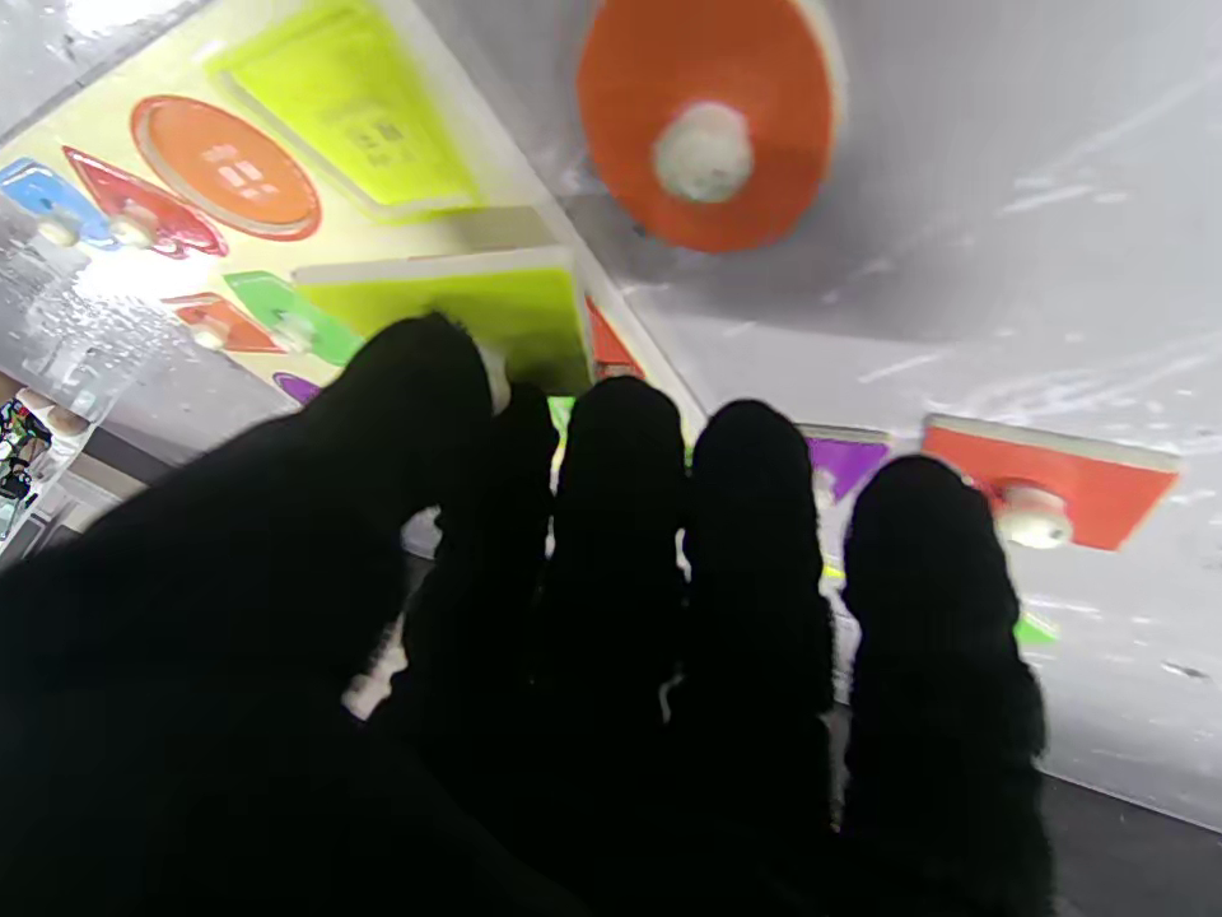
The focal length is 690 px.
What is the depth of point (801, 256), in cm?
11.9
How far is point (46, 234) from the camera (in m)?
0.268
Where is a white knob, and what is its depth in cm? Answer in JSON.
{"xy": [705, 122], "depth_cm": 9.6}
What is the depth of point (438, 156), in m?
0.133
